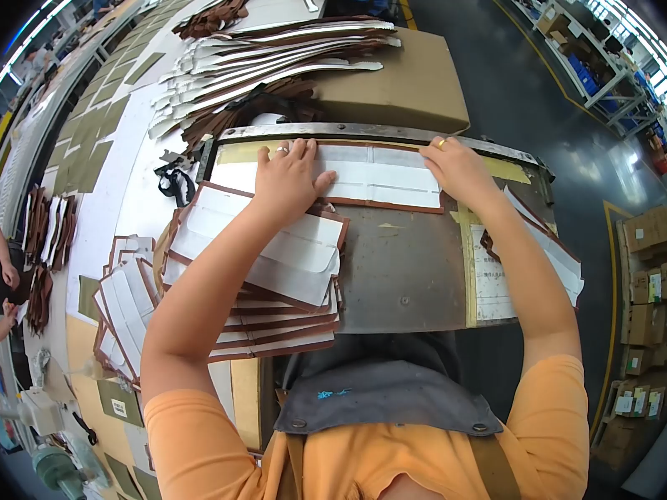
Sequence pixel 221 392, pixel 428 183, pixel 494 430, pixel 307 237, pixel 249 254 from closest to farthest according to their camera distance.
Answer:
pixel 494 430
pixel 249 254
pixel 307 237
pixel 428 183
pixel 221 392

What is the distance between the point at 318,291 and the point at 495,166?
0.362 meters

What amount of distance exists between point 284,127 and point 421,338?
47.0 cm

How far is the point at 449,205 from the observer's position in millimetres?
349

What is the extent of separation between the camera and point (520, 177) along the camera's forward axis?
36.3 cm

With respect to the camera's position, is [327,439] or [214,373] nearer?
[327,439]

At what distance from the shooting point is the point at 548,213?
13.84 inches

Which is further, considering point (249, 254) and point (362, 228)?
point (362, 228)

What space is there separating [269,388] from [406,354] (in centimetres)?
30.2

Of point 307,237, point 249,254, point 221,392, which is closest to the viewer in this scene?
point 249,254

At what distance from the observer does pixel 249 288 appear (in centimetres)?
30.5

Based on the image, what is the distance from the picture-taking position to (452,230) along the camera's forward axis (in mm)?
342

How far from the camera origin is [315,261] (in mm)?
309

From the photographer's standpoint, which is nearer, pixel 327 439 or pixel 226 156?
pixel 327 439

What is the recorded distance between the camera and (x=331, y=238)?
316mm

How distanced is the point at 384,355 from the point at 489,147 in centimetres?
43.6

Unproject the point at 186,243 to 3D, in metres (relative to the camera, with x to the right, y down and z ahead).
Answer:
(-0.203, -0.010, 0.314)

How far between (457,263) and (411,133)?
216 mm

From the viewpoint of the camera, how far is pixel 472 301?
1.054 ft

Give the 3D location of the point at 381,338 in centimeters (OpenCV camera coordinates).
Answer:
(9.4, 17.3, 47.5)

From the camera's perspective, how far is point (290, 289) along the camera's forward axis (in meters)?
0.303

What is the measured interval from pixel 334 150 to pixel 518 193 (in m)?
0.328

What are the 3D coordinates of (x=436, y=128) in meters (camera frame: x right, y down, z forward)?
(0.262, -0.316, 0.570)
